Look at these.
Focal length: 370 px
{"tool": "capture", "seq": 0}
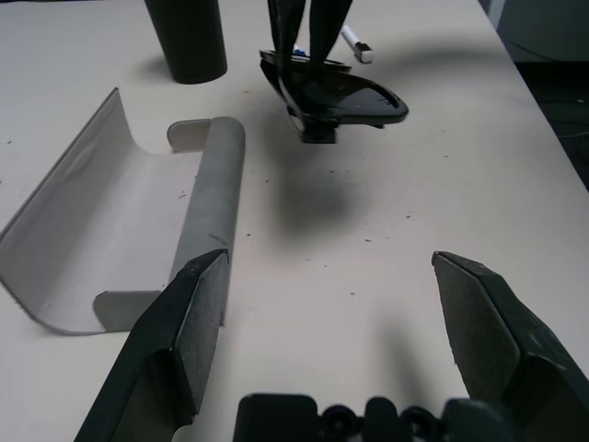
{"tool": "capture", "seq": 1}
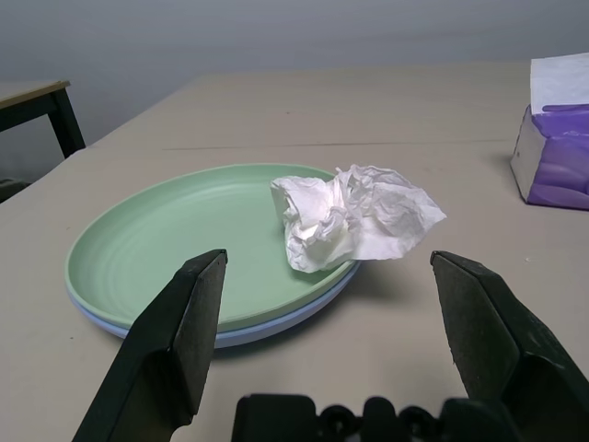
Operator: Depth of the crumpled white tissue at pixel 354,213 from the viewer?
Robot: The crumpled white tissue at pixel 354,213 sits about 6.6 in away.
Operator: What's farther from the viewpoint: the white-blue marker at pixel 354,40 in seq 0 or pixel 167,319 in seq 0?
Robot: I'd go with the white-blue marker at pixel 354,40 in seq 0.
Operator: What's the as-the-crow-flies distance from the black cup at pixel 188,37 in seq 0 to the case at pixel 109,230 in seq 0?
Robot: Approximately 8.8 in.
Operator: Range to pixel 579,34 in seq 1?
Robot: That's 44.4 in.
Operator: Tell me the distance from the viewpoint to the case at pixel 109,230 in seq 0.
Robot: Around 8.6 in.
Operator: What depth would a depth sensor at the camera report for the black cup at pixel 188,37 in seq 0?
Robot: Roughly 13.6 in from the viewpoint.
